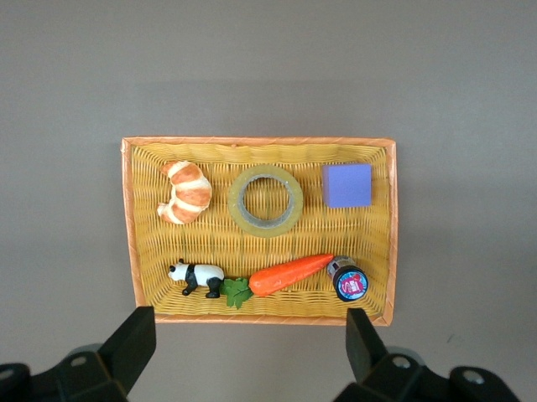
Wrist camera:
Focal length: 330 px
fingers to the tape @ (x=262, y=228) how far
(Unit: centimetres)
The tape is 32.7 centimeters away.
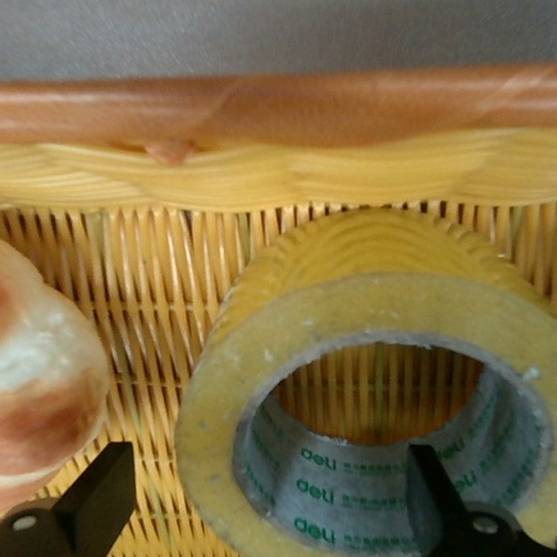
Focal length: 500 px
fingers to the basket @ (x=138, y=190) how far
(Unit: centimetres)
The basket is 10.0 centimeters away.
